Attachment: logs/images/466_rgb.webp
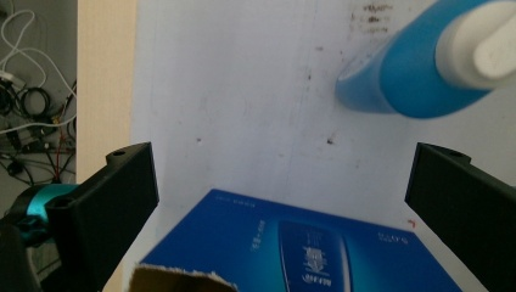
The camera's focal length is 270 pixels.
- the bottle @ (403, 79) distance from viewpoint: 12.9 cm
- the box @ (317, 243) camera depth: 24.1 cm
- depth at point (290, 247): 22.7 cm
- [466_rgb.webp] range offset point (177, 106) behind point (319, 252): 9.2 cm
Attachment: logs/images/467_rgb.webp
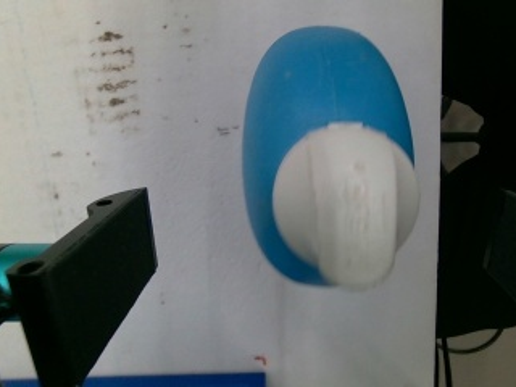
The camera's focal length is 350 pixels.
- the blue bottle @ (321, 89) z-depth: 9.5 cm
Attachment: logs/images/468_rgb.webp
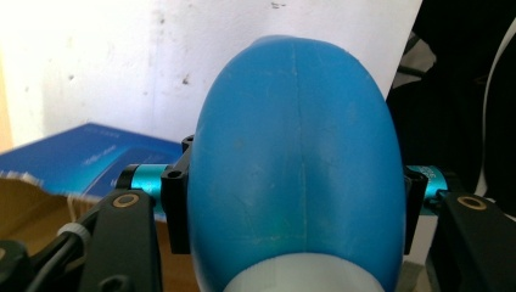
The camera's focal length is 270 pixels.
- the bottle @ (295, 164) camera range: 6.5 cm
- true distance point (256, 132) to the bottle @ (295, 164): 1.3 cm
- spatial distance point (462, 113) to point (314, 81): 50.0 cm
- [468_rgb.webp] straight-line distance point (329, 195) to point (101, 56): 37.3 cm
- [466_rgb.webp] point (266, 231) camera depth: 24.6 cm
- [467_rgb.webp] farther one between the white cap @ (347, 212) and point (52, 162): point (52, 162)
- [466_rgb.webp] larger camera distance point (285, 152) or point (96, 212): point (285, 152)
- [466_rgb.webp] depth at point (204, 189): 33.3 cm
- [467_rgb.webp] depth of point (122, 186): 27.5 cm
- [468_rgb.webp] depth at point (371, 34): 31.2 cm
